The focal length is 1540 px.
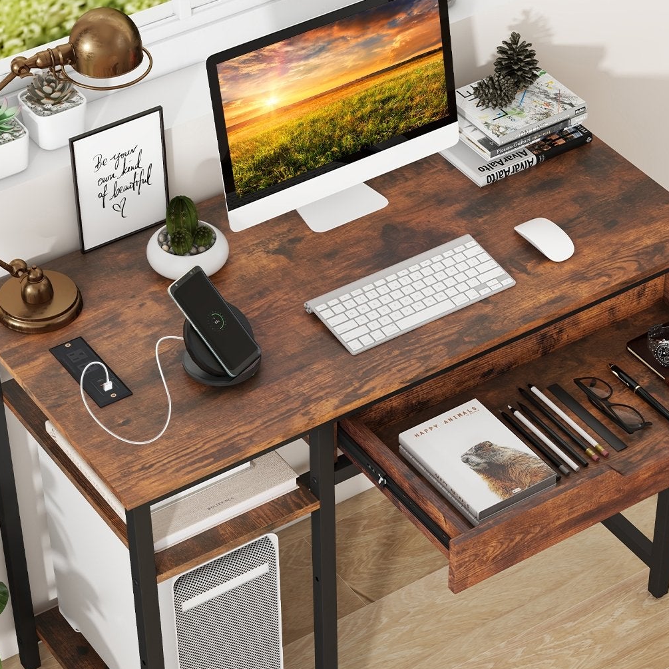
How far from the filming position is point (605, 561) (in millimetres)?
2992

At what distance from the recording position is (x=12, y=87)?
245 centimetres

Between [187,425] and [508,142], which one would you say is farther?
[508,142]

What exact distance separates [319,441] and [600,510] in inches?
16.5

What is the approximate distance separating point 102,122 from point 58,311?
1.14 feet

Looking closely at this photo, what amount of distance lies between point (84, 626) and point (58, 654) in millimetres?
76

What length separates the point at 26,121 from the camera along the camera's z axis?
7.96 ft

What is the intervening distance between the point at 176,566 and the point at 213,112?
26.3 inches

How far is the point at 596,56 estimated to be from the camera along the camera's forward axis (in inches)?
114

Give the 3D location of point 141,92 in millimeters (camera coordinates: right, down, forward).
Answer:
(-315, -395, 2537)

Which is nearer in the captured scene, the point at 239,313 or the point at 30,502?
the point at 239,313

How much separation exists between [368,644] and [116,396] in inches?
35.5

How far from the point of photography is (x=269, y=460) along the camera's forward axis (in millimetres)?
2324

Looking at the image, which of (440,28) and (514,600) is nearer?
(440,28)

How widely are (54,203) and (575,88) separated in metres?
1.04

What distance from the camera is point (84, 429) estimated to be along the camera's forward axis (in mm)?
2149

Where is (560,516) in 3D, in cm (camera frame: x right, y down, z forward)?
(32, 26, 218)

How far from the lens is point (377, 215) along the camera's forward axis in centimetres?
253

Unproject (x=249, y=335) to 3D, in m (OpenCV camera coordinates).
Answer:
(-0.12, 0.00, 2.21)

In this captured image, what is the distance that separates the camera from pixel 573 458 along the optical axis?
7.54 feet

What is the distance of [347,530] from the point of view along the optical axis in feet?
10.1
